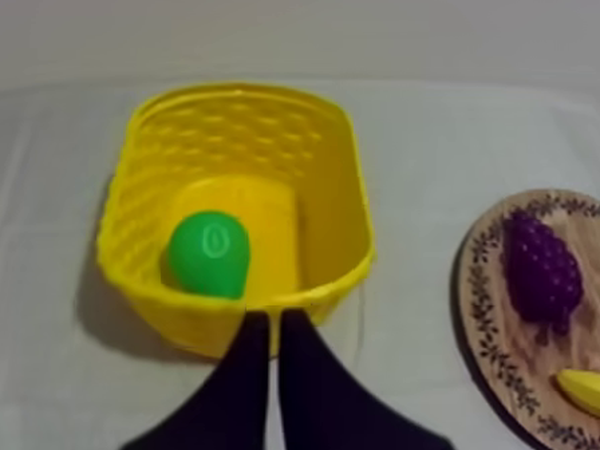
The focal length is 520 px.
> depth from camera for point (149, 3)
552 millimetres
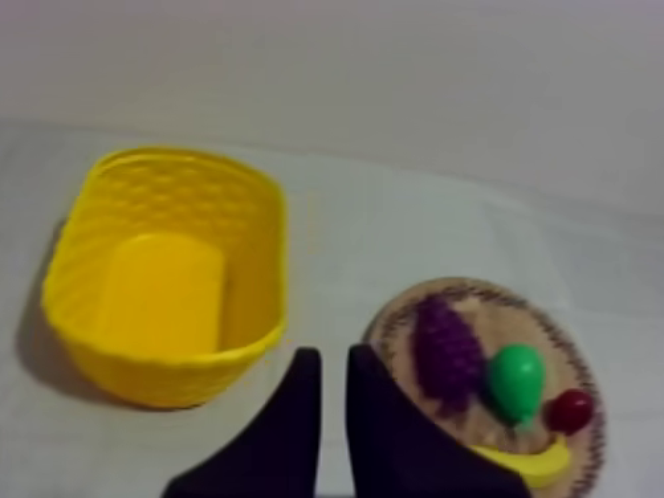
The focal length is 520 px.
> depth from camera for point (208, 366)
348 millimetres
